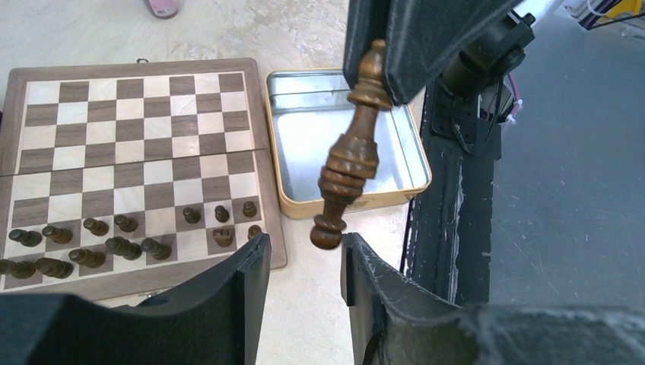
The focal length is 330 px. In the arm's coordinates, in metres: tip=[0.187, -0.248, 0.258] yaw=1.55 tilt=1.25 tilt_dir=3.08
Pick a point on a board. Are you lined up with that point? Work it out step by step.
Board: at (135, 140)
Where the gripper would land if lowered vertically: (310, 240)
Error right in the picture ≈ -0.190 m
Error up in the picture ≈ 0.163 m
Picture right, in the arm's axes = (cos(yaw), sin(yaw)) = (cos(1.55), sin(1.55)) = (0.021, 1.000)
Picture up, in the arm's axes = (-sin(yaw), cos(yaw)) = (-1.000, 0.021)
Move = error right × picture right + error up × picture up = -0.190 × (0.021, 1.000) + 0.163 × (-1.000, 0.021) = (-0.167, -0.187) m
Target = tip + move = (0.187, -0.248) + (-0.167, -0.187) = (0.020, -0.435) m
Length of the move = √((-0.167)² + (-0.187)²) = 0.251 m
Lined up (within 0.02 m)? 0.251 ≥ 0.02, so no
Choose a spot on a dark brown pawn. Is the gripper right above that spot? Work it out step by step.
Dark brown pawn: at (57, 269)
Where the gripper would land if lowered vertically: (310, 240)
Error right in the picture ≈ -0.217 m
Error up in the picture ≈ 0.011 m (as if seen from straight overhead; perspective puts the point's pixel below the landing spot)
Picture right, in the arm's axes = (cos(yaw), sin(yaw)) = (cos(1.55), sin(1.55)) = (0.021, 1.000)
Picture up, in the arm's axes = (-sin(yaw), cos(yaw)) = (-1.000, 0.021)
Move = error right × picture right + error up × picture up = -0.217 × (0.021, 1.000) + 0.011 × (-1.000, 0.021) = (-0.016, -0.217) m
Target = tip + move = (0.187, -0.248) + (-0.016, -0.217) = (0.171, -0.465) m
Length of the move = √((-0.016)² + (-0.217)²) = 0.218 m
Lined up (within 0.02 m)? 0.218 ≥ 0.02, so no
